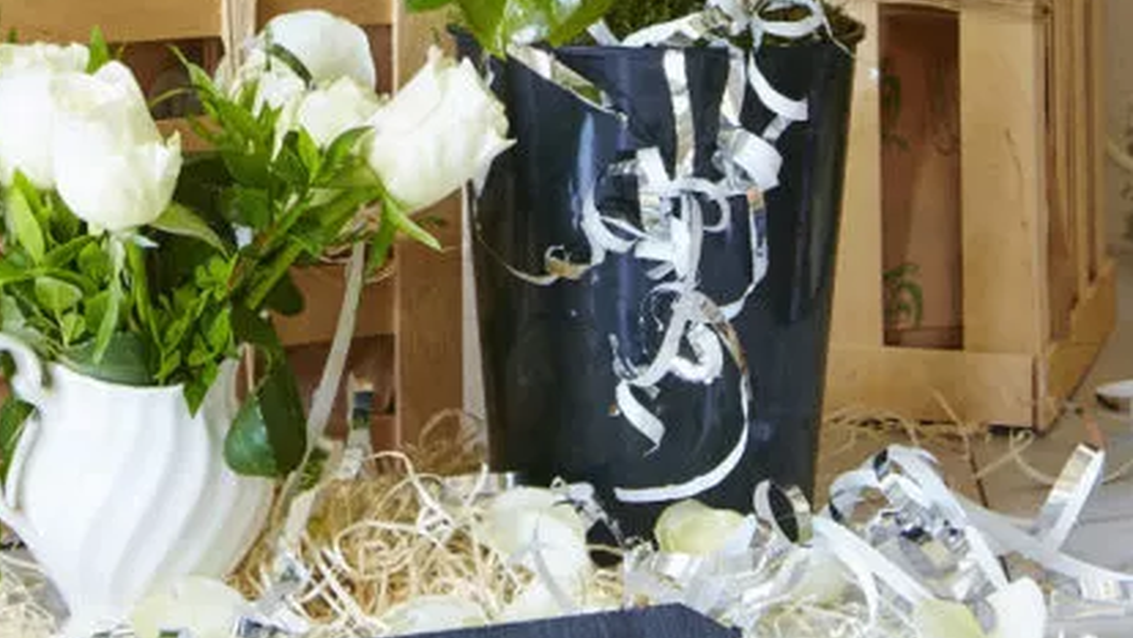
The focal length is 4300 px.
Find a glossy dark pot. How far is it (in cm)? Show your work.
Pixel: (622, 294)
Edges: (628, 529), (682, 53)
Span in the image = √((682 − 628)² + (529 − 53)²) = 479 px
Actual span ≈ 20.7 cm
Depth = focal length × actual span / span in the image = 4300 × 20.7 / 479 = 185.8 cm
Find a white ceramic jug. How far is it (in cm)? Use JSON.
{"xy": [110, 480], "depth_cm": 174.3}
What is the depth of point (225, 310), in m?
1.748
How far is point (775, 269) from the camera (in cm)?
185.7
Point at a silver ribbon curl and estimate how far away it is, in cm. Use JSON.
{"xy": [688, 190], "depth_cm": 184.0}
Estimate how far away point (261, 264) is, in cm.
177.3
